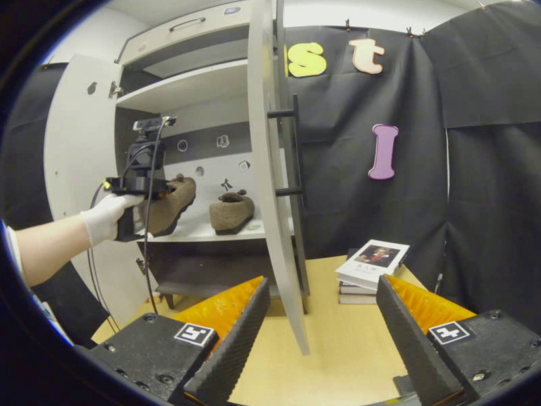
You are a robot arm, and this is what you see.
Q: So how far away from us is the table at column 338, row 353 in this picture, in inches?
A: 16.4 in.
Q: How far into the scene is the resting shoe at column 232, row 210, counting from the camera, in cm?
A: 53.2 cm.
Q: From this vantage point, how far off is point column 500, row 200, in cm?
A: 48.8 cm.
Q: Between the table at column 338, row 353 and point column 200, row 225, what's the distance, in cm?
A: 56.6 cm.
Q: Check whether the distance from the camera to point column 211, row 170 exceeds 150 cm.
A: No.
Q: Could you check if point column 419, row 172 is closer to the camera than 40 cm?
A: No.
